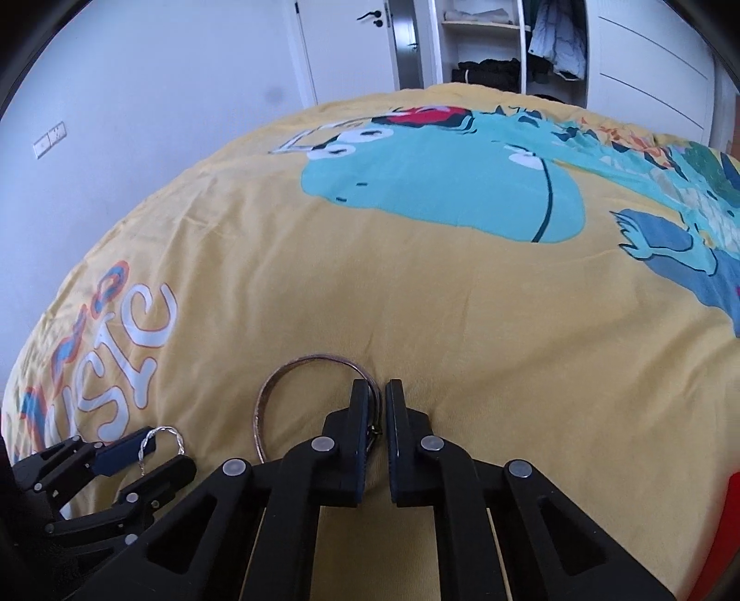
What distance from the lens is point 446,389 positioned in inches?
4.90

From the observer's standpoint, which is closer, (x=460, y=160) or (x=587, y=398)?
(x=587, y=398)

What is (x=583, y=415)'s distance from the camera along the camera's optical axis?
0.336 feet

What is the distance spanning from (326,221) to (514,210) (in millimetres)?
156

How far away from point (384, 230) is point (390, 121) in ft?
1.18

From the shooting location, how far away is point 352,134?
395 millimetres

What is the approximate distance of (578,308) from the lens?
13.7 centimetres

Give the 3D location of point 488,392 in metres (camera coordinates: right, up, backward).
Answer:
(0.051, -0.035, -0.120)

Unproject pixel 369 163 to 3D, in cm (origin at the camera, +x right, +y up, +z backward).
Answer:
(-0.8, 17.2, -29.1)

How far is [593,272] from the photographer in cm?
15.2

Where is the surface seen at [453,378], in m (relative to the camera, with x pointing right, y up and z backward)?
(0.035, -0.029, -0.127)

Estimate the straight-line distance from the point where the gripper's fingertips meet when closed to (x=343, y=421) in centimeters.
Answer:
3.2

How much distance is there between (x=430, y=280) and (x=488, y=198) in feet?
0.38

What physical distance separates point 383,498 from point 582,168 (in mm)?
398

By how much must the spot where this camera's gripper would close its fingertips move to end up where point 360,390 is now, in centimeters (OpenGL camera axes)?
(-0.8, 0.6, 1.5)

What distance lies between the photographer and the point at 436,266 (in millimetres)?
171

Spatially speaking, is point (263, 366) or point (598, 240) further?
point (598, 240)

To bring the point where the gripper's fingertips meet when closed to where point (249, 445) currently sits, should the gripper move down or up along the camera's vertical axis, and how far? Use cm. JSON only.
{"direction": "down", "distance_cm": 2.8}

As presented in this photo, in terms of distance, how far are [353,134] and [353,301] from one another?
0.37 meters

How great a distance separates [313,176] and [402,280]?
0.664 feet

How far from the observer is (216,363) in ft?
0.51

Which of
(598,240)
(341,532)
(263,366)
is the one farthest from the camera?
(598,240)

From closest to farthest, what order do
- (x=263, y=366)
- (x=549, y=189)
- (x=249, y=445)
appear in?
1. (x=249, y=445)
2. (x=263, y=366)
3. (x=549, y=189)

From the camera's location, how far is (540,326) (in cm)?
13.5

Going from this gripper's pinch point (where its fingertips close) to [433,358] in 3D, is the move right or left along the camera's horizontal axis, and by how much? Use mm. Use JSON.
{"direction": "right", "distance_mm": 26}

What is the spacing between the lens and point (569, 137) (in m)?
0.35

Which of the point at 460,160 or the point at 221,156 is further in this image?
the point at 221,156
